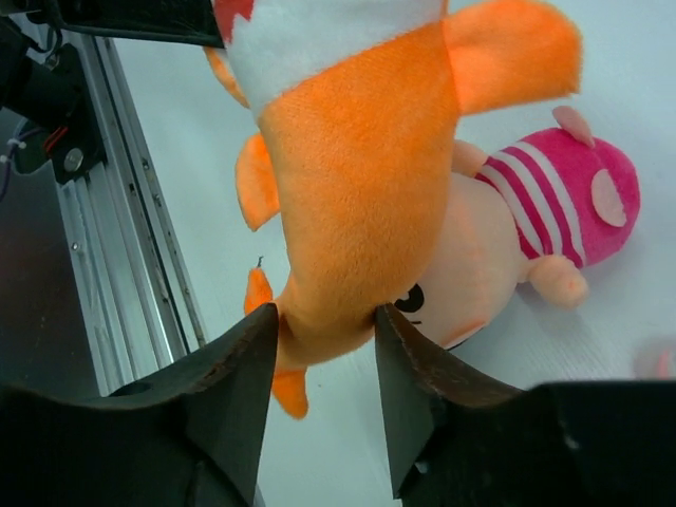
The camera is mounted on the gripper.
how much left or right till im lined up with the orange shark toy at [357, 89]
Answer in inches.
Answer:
0.4 in to the right
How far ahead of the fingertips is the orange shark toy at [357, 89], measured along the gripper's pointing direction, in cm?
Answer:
3.5 cm
